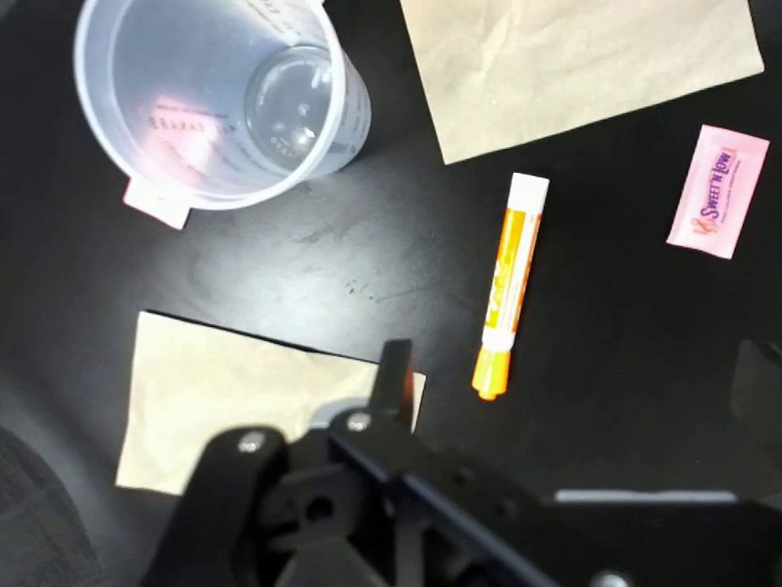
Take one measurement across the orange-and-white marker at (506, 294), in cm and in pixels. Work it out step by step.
Real size ≈ 12.2 cm
Opposite edges: (484, 399), (531, 176)
Apparent size = √((531 - 484)² + (399 - 176)²) = 228 px
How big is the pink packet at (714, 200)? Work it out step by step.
Real size ≈ 6.1 cm
Opposite edges: (700, 249), (736, 132)
Apparent size = √((736 - 700)² + (249 - 132)²) = 122 px
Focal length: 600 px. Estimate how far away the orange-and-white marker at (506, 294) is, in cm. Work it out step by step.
Depth = focal length × real size / apparent size = 600 × 12.2 / 228 = 32.1 cm
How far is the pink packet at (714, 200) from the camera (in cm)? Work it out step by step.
Depth = focal length × real size / apparent size = 600 × 6.1 / 122 = 30.0 cm
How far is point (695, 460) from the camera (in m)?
0.336
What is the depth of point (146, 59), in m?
0.227
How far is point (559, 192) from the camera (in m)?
0.313
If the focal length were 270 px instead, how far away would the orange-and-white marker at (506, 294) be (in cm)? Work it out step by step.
Depth = focal length × real size / apparent size = 270 × 12.2 / 228 = 14.4 cm
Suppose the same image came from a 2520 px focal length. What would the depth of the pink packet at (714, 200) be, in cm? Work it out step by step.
Depth = focal length × real size / apparent size = 2520 × 6.1 / 122 = 126.0 cm
